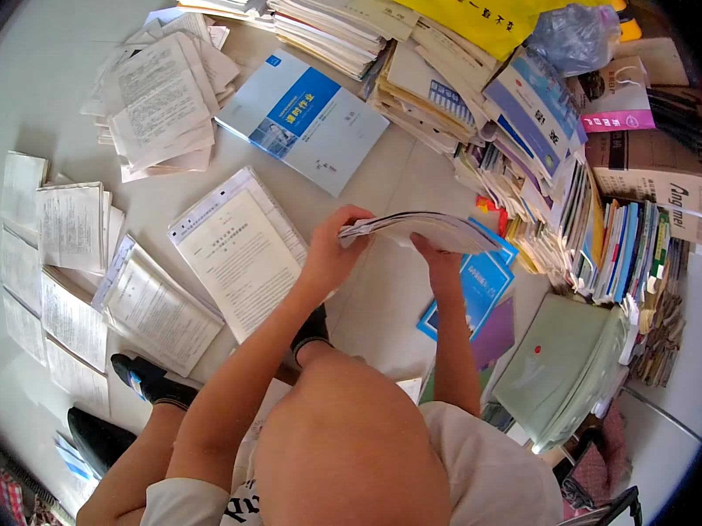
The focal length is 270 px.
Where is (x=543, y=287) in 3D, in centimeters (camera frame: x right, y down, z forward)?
(70.3, 8.9, 79.4)

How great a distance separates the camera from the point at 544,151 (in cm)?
39.1

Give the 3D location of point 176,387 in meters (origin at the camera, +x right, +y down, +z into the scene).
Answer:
(-0.429, 0.313, 0.513)

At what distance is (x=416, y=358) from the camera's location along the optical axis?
2.271 ft

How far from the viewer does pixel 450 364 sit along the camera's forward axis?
1.449 feet

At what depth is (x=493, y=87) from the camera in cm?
37.4

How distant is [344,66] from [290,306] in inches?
19.17

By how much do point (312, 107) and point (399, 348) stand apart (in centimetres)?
60.5

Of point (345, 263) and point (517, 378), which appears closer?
point (345, 263)

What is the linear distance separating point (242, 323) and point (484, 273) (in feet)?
2.067

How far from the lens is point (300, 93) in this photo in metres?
0.462

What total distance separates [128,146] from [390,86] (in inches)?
20.39

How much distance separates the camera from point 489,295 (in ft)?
2.367

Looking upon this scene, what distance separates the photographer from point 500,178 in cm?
52.9

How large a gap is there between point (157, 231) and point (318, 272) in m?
0.365

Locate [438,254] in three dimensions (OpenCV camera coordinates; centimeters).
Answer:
(15.0, -1.4, 44.3)

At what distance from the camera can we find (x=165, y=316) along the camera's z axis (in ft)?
1.553

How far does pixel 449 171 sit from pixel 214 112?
21.31 inches

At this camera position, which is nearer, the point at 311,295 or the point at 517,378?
the point at 311,295

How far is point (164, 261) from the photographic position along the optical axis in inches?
17.95
